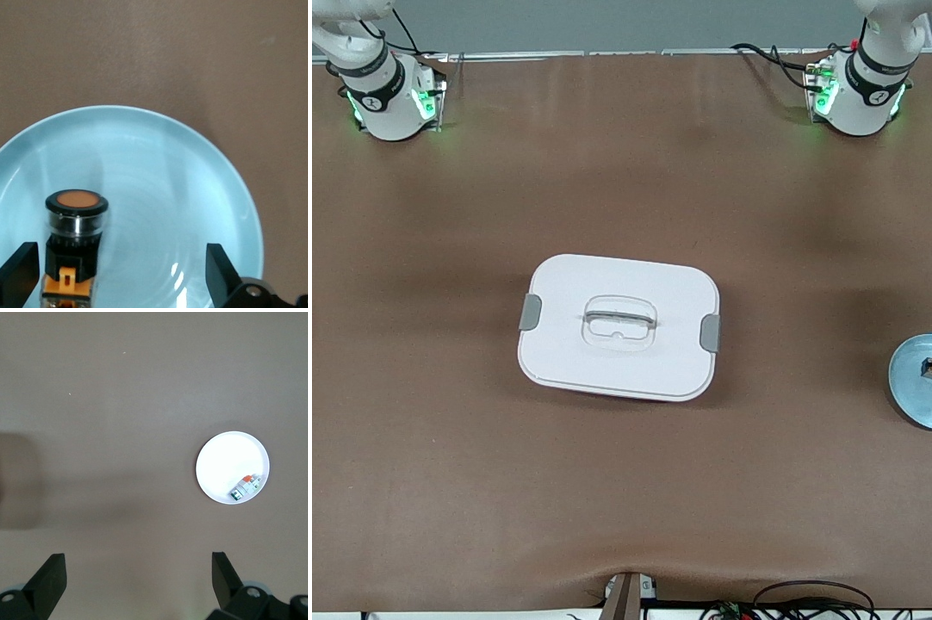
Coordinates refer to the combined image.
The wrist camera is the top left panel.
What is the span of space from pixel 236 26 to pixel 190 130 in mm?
78

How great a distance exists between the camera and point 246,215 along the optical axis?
7.13 inches

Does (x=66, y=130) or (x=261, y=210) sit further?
(x=261, y=210)

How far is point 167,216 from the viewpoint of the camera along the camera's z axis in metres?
0.189

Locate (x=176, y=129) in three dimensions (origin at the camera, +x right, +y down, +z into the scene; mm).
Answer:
(14, -15, 175)

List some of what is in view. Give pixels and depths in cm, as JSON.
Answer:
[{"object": "plate", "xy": [152, 162], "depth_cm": 18.6}, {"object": "switch", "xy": [74, 244], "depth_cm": 15.1}]

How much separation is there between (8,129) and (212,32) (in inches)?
5.83

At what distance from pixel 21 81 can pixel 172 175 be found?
0.379 ft

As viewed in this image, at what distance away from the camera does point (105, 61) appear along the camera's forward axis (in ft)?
0.599

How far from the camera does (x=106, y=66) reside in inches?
7.20

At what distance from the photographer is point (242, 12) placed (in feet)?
0.615

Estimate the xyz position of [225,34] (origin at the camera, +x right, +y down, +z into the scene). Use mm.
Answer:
(47, -79, 188)

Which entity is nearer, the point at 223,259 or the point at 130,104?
the point at 223,259

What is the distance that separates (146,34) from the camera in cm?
18.4

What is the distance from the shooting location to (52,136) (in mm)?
175

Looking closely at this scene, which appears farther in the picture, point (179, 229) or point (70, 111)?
point (179, 229)

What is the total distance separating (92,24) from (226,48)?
8.9 cm

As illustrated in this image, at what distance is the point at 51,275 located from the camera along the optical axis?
153 millimetres
